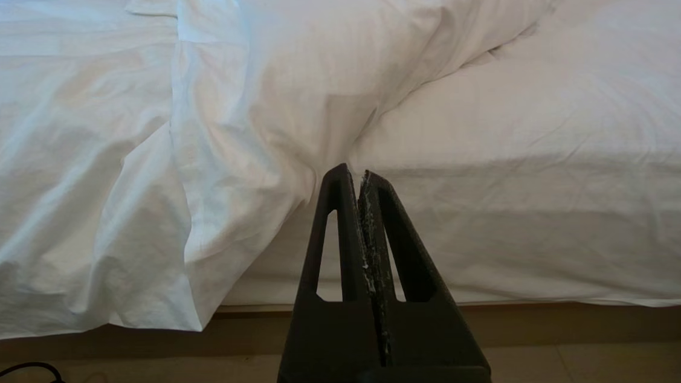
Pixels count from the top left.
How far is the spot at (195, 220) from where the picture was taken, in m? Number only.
0.32
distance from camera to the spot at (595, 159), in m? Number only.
0.41
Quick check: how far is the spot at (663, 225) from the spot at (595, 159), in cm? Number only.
13
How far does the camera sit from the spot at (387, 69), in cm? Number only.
37
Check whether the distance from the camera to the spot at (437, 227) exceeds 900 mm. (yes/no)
no
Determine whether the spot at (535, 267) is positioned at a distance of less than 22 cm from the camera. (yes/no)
no
